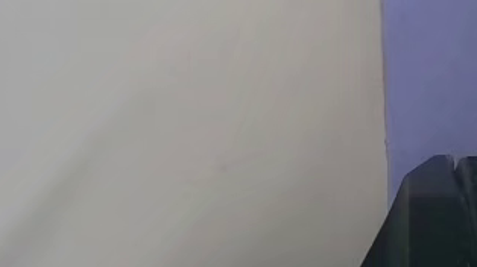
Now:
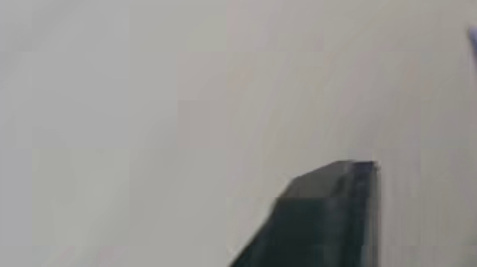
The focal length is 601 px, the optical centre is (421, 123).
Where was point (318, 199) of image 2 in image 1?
on the gripper
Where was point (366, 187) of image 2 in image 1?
on the gripper
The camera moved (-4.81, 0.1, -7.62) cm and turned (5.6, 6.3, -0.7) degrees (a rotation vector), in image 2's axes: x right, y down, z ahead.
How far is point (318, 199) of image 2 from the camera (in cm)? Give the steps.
Same point in image 1: it moves with the camera, so can't triangulate
Depth ≈ 7.5 cm
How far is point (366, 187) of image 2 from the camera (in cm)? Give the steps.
Same point in image 1: it moves with the camera, so can't triangulate
Depth ≈ 8.0 cm
